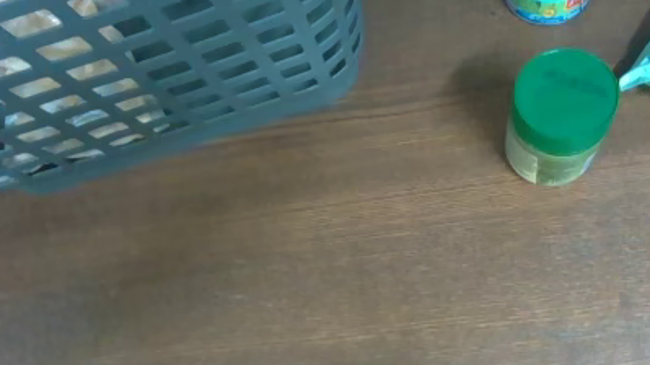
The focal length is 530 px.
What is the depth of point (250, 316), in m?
0.407
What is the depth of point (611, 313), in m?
0.377
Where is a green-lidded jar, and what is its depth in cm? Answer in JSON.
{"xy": [567, 93], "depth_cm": 33.6}
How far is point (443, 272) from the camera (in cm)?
39.9
